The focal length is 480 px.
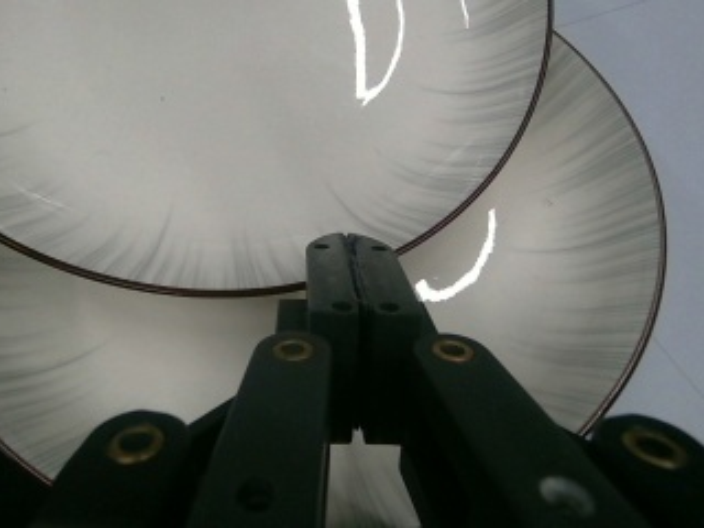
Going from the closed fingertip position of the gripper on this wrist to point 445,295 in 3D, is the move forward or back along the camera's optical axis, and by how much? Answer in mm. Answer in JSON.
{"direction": "forward", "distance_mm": 30}

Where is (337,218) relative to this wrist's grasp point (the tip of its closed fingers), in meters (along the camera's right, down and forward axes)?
(-0.003, -0.020, 0.032)

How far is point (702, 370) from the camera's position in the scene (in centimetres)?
14.7

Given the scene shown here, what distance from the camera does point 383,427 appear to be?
0.08m

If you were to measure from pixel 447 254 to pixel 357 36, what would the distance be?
0.280 ft

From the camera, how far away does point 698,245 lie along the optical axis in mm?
169

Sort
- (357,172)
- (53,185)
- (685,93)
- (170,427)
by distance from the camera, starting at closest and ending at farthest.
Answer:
(170,427), (53,185), (357,172), (685,93)

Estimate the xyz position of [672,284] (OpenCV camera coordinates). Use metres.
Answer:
(0.101, 0.007, 0.160)

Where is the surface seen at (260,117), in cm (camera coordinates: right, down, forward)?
(-3.2, -5.0, 16.3)

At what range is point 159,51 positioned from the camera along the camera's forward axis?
0.16 metres

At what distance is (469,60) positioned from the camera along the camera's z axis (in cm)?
15.4

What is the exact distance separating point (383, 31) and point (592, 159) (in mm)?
81

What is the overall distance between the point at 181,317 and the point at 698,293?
0.16m

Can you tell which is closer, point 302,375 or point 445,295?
point 302,375

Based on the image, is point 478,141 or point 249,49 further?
point 249,49

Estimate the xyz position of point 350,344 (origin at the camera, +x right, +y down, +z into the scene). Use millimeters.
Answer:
(0, 13, 76)

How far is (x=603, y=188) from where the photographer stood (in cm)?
13.6

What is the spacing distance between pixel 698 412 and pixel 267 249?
0.13m

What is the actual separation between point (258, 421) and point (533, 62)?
0.406 ft

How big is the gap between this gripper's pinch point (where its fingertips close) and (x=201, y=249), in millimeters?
46

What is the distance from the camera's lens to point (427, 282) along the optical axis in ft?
0.46

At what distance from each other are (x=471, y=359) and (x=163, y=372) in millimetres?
76

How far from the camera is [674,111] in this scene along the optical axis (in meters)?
0.20

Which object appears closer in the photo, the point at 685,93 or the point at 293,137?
the point at 293,137

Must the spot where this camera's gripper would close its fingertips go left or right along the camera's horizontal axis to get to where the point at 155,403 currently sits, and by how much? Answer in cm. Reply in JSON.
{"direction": "left", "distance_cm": 4.4}

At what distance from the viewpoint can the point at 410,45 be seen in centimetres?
16.6

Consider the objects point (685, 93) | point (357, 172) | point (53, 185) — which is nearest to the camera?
point (53, 185)
